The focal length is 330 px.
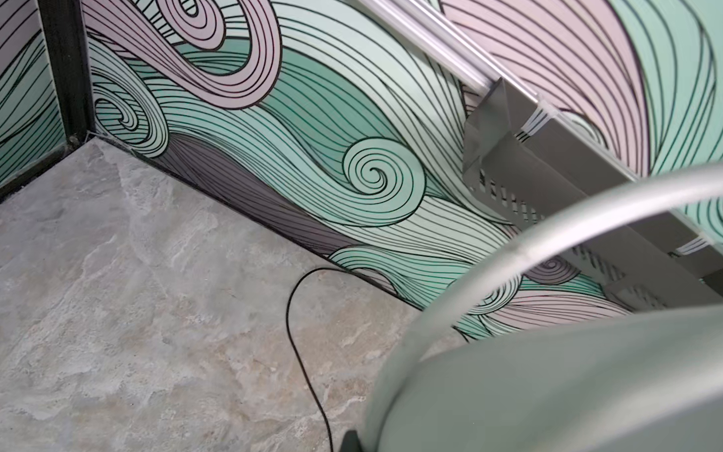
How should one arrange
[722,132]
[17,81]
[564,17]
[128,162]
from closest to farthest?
[564,17], [722,132], [17,81], [128,162]

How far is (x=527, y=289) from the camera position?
606mm

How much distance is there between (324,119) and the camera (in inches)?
19.18

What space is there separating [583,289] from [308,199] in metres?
0.506

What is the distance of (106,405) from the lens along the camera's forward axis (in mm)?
362

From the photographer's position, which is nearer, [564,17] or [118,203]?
[564,17]

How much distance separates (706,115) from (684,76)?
0.181ft

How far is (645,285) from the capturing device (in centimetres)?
33.5

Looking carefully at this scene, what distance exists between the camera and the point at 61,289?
407 millimetres

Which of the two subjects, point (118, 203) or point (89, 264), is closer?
point (89, 264)

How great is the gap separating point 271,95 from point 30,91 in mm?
323

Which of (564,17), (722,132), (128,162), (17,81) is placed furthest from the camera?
(128,162)

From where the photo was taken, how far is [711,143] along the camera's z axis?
389 mm

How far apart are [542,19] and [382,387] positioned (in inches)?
16.16

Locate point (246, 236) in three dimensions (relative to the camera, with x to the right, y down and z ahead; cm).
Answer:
(-19.5, 1.9, 57.2)

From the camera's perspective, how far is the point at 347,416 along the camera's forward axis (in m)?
0.474

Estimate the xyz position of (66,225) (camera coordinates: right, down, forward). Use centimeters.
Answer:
(-39.4, 0.1, 45.4)

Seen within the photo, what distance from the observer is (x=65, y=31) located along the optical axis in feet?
1.524

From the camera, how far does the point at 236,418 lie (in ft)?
1.347

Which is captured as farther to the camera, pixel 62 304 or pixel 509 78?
pixel 62 304

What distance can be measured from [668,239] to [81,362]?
0.738 meters

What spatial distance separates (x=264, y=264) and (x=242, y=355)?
0.485ft

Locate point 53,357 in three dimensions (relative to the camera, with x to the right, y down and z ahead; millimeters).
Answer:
(-343, 138, 366)
